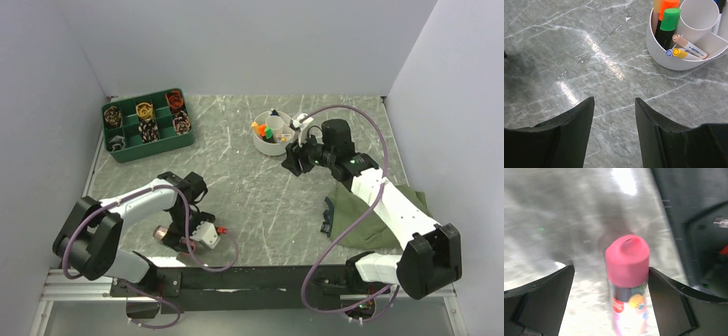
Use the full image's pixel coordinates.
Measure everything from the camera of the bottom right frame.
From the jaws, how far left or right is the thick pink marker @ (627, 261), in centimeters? 1.7 to the right
